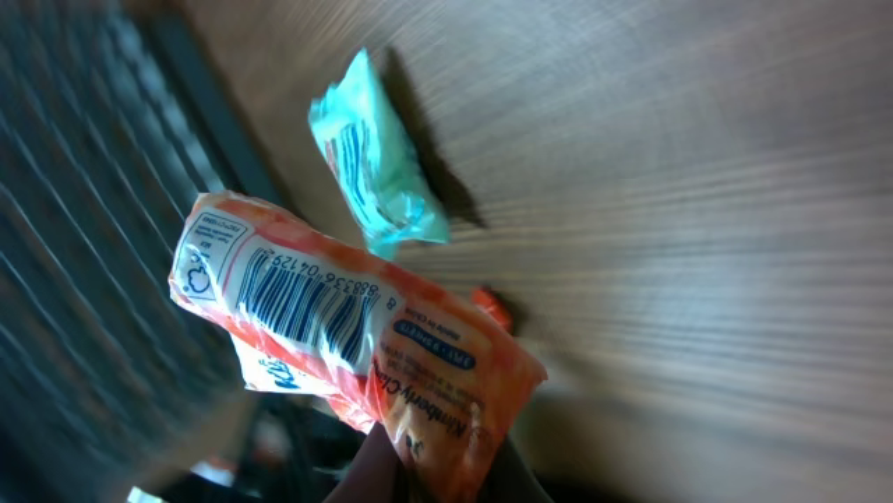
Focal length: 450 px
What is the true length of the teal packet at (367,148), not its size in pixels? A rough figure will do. 10 centimetres
